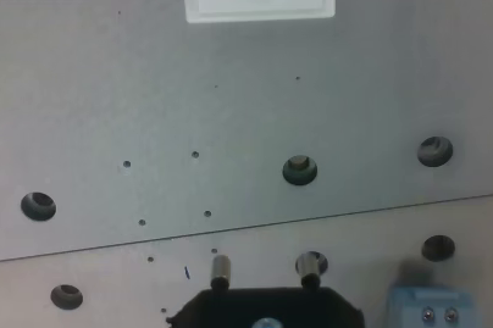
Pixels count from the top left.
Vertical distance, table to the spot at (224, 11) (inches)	2.0
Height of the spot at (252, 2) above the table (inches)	2.0
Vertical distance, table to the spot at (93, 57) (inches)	0.0
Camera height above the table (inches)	13.4
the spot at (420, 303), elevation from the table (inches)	1.1
